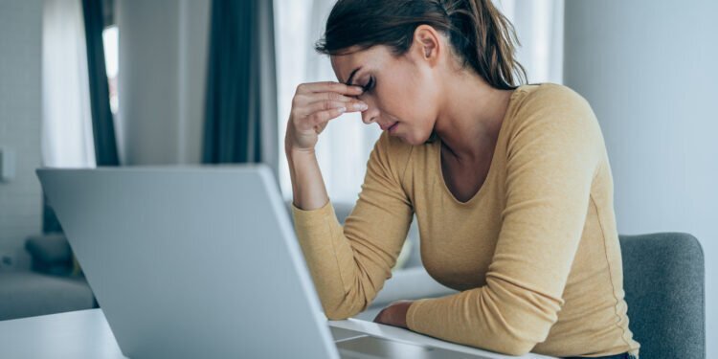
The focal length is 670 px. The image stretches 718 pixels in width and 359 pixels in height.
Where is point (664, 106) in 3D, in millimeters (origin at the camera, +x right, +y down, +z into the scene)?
(818, -195, 1780)

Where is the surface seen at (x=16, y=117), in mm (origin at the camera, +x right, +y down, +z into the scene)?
(-1603, -291, 3117)

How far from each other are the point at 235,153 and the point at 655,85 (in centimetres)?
332

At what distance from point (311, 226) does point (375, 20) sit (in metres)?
0.37

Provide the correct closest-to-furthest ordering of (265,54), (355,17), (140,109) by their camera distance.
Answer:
(355,17) → (265,54) → (140,109)

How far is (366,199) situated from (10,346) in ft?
2.21

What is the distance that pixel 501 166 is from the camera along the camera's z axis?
1094 millimetres

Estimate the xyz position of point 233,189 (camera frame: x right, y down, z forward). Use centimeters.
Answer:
(-10, 1, 50)

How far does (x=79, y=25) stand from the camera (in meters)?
4.96

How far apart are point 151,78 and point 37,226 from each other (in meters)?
2.35

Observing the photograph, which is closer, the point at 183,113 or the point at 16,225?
the point at 16,225

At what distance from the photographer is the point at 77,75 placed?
15.9 feet

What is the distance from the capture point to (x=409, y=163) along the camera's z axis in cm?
129

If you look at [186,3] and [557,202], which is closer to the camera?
[557,202]

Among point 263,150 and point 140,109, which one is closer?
point 263,150

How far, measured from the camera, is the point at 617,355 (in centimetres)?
106

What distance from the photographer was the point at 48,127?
177 inches

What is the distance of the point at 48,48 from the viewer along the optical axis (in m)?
4.61

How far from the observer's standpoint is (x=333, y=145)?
162 inches

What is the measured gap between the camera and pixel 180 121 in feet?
16.9

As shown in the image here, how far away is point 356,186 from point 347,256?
283 centimetres

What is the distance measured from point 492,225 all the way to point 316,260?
12.5 inches

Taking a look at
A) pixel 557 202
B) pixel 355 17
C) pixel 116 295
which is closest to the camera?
pixel 116 295
